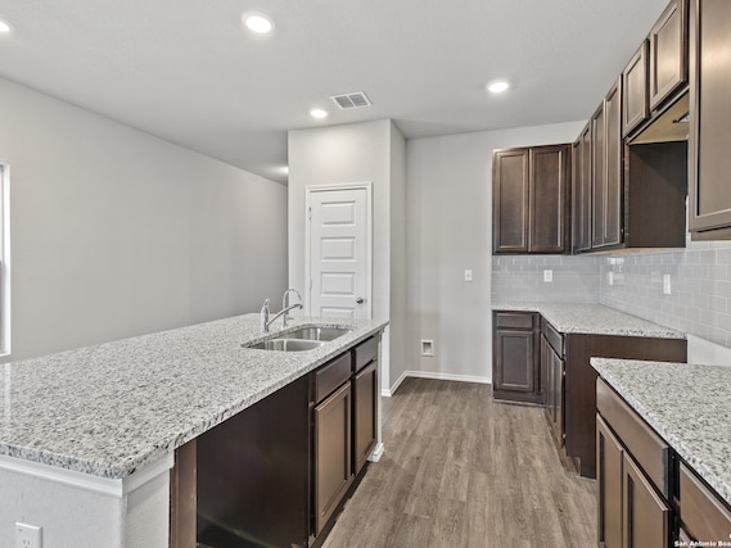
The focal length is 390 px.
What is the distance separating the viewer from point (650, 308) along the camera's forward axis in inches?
105

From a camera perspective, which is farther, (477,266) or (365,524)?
(477,266)

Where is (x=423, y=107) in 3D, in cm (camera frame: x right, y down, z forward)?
(54, -154, 359)

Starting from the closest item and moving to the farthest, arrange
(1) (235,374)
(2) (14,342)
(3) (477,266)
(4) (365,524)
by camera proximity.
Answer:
(1) (235,374)
(4) (365,524)
(2) (14,342)
(3) (477,266)

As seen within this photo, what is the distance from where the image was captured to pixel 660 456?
0.98m

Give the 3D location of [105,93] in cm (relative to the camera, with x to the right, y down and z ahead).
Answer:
(-224, -157, 341)

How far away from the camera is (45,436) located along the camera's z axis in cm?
88

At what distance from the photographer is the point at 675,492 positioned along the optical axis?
0.94 metres

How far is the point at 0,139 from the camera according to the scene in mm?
3150

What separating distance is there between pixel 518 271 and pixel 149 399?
149 inches

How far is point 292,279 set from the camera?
4.29m

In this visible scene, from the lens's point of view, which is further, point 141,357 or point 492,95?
point 492,95

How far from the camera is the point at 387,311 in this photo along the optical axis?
3.96 metres

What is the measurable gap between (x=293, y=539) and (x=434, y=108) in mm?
3446

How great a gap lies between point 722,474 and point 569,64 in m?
2.97

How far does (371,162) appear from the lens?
396cm

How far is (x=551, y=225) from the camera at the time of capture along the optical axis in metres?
3.64

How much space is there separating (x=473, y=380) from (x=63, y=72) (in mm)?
4624

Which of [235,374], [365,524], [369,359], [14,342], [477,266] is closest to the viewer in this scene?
[235,374]

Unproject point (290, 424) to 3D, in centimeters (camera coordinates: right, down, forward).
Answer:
(-31, 63, 164)

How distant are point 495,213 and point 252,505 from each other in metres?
3.22

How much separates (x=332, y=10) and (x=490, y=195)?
2.59m

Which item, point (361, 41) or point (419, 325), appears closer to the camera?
point (361, 41)
